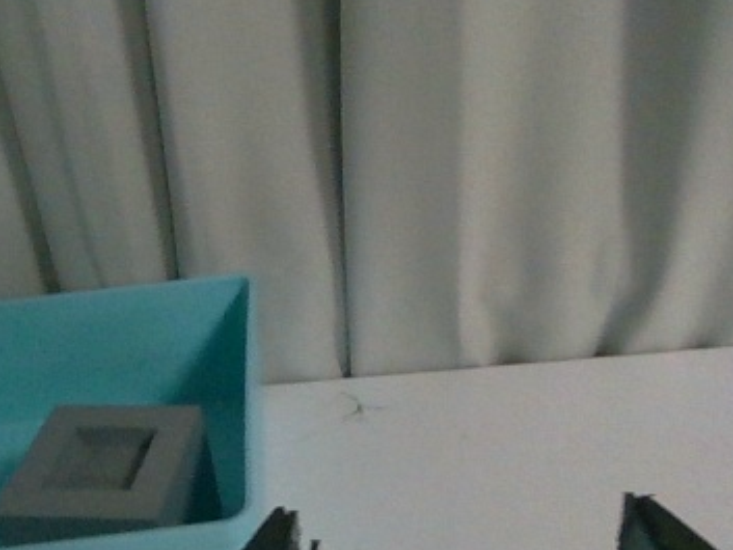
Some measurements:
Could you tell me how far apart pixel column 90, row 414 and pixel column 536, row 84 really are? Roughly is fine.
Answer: 33 centimeters
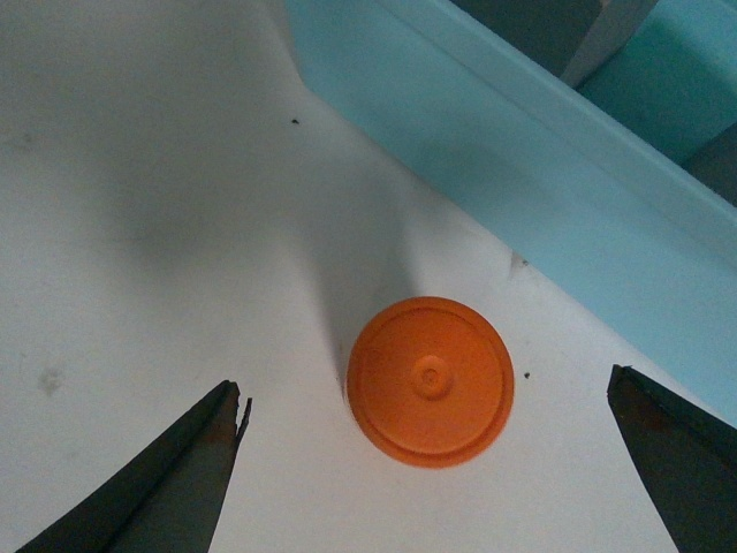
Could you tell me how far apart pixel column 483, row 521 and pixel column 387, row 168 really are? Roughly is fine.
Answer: 17 centimeters
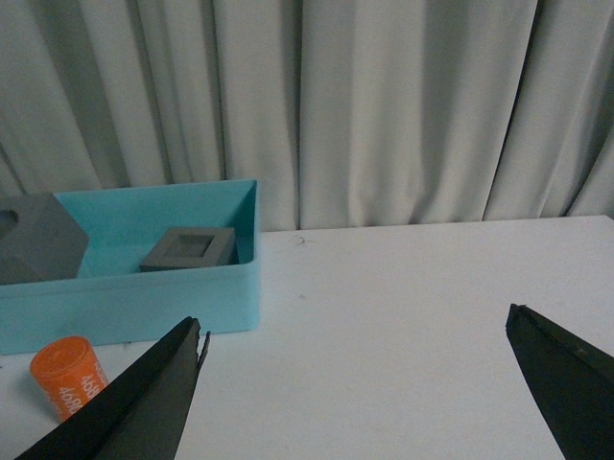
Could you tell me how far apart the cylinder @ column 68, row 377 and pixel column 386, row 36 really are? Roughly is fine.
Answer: 51 centimeters
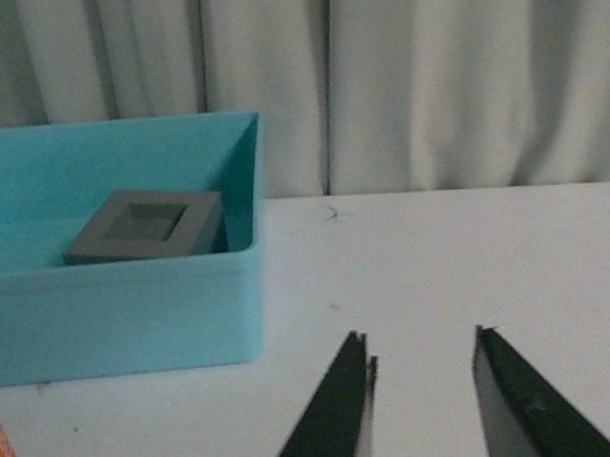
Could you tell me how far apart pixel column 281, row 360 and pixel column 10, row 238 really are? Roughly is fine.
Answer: 32 centimeters
